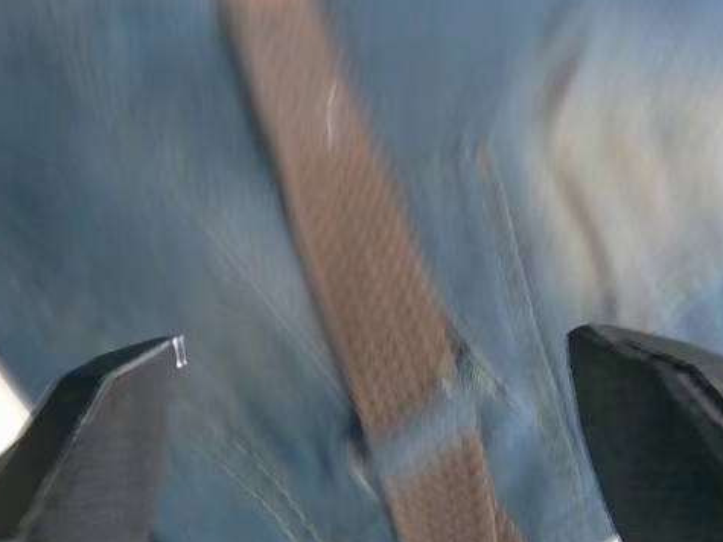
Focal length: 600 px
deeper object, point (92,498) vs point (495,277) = point (495,277)
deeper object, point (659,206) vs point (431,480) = point (659,206)
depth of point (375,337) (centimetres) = 13.5
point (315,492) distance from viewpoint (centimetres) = 13.4
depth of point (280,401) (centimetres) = 13.0
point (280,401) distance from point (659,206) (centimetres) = 11.8
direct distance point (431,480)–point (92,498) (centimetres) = 9.3
